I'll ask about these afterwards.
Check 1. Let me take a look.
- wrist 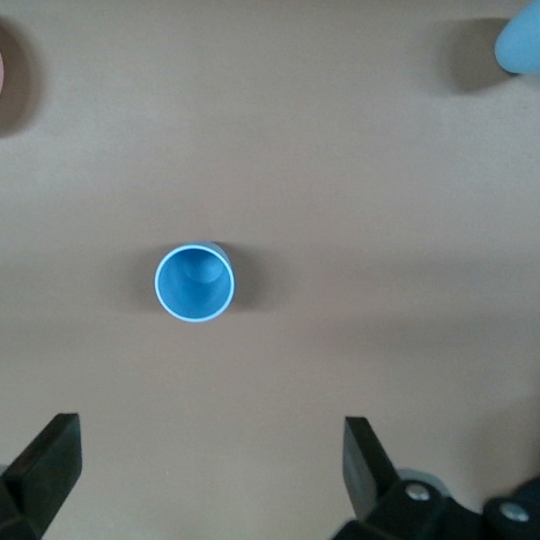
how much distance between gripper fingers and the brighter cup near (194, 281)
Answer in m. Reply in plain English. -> Distance from the fingertips to the brighter cup near (194, 281): 0.394 metres.
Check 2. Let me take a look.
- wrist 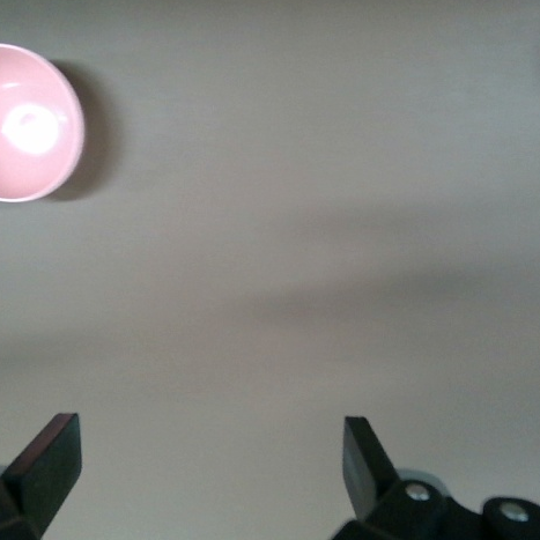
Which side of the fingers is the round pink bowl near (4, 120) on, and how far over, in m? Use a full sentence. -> The left-right offset of the round pink bowl near (4, 120) with respect to the end effector is 0.223 metres left.
